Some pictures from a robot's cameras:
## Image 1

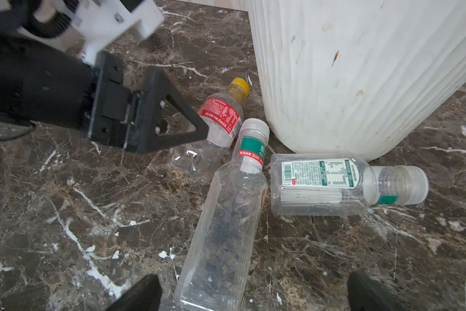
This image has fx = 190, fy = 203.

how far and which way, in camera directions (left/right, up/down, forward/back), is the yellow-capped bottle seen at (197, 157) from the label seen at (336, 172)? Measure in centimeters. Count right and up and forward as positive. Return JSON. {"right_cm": -15.4, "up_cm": 1.8, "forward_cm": 4.5}
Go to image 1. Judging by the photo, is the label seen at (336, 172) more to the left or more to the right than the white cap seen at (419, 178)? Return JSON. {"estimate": "left"}
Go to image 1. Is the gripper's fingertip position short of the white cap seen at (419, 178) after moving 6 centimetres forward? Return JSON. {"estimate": true}
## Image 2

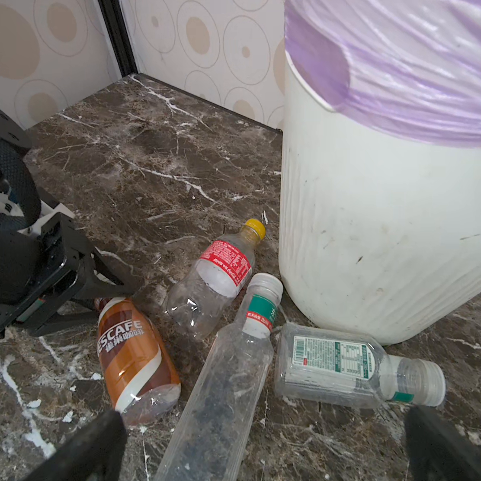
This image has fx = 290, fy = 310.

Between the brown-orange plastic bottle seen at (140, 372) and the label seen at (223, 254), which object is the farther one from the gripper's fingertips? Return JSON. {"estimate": "label"}
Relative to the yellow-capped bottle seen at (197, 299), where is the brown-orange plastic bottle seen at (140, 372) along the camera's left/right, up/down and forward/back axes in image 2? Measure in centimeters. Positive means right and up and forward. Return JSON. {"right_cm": -4.0, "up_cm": -5.2, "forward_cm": -4.5}
